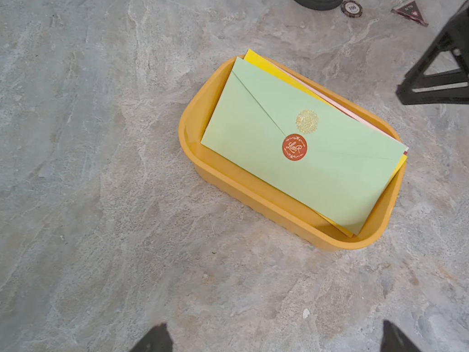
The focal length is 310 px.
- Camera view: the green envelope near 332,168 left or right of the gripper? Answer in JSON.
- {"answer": "right"}
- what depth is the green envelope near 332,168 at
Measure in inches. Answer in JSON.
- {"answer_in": 13.7}
